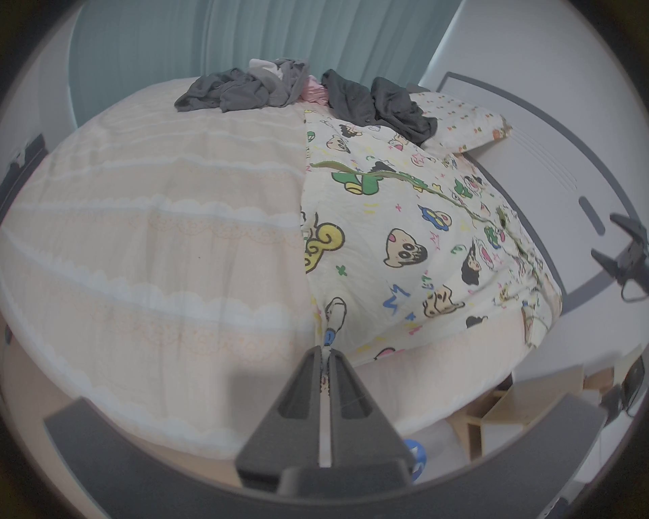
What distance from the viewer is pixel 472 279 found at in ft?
0.484

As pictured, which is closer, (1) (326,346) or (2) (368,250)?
(1) (326,346)

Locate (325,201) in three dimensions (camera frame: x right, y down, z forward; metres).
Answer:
(0.001, -0.048, 0.142)

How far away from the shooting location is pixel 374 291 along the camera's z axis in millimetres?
111

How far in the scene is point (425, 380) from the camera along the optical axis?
10.2cm

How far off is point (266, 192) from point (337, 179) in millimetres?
68

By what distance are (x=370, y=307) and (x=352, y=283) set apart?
1.9 centimetres

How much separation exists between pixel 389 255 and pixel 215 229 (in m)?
0.133

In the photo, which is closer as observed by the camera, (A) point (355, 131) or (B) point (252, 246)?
(B) point (252, 246)

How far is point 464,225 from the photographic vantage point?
187 millimetres

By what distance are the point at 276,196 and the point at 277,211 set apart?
0.064ft

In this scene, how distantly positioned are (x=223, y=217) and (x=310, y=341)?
11.2 centimetres

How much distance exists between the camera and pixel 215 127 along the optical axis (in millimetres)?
205

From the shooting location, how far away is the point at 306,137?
0.774 ft

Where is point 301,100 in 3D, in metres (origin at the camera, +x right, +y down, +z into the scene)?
(-0.070, -0.480, 0.412)

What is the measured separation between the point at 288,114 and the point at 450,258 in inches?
15.51

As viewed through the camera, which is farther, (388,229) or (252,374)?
(388,229)

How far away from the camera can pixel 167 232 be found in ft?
0.342

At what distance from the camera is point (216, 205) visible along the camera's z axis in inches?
5.07

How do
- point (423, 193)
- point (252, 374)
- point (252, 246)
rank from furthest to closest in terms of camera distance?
point (423, 193) → point (252, 246) → point (252, 374)

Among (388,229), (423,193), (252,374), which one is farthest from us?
(423,193)

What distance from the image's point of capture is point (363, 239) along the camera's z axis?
13.0cm

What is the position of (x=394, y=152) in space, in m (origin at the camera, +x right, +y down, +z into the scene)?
(0.130, -0.198, 0.278)
